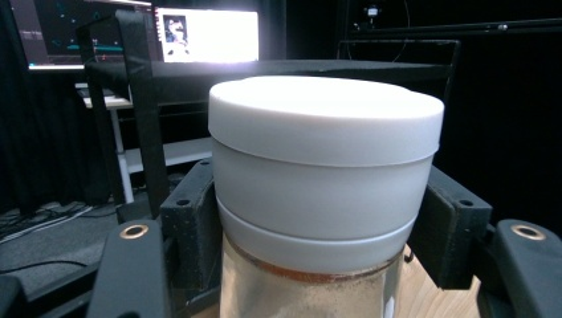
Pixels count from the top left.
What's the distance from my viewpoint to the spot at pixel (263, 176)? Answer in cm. Looking through the camera, the spot at pixel (263, 176) is about 6.1 cm away.
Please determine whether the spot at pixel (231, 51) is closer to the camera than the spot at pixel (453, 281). no
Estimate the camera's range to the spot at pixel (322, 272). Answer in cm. In camera coordinates, the spot at pixel (322, 272) has a depth of 6.6 cm.
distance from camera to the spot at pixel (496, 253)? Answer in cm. Looking through the camera, the spot at pixel (496, 253) is about 6.3 cm away.
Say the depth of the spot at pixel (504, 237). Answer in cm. Relative to the camera, the spot at pixel (504, 237) sits at a depth of 6.3 cm.
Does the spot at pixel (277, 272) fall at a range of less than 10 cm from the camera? yes
